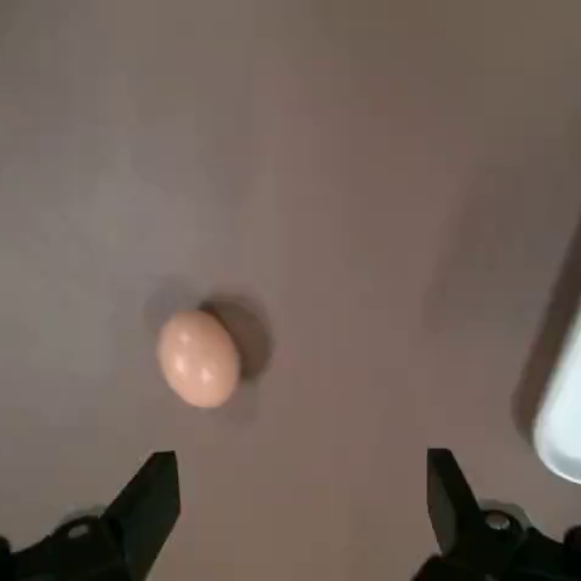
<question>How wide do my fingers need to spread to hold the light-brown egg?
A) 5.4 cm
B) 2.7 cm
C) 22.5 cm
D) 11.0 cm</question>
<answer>A</answer>
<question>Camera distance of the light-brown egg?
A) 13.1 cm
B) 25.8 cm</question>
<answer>B</answer>
